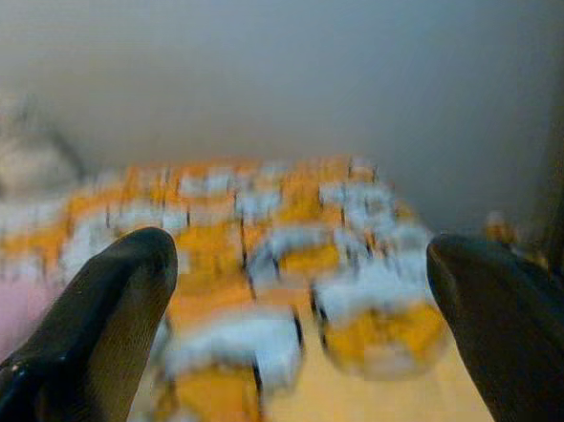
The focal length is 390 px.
camera range to the spot at pixel (6, 124) = 110.5 cm.
camera distance difference the spot at pixel (10, 237) vs the spot at pixel (178, 321) = 35.0 cm.
distance camera to the spot at pixel (19, 302) = 29.2 cm.
the spot at pixel (475, 337) depth (from camera) = 8.3 cm.
the spot at pixel (553, 372) camera depth = 6.2 cm.
measured depth of the spot at pixel (160, 217) = 84.0 cm.
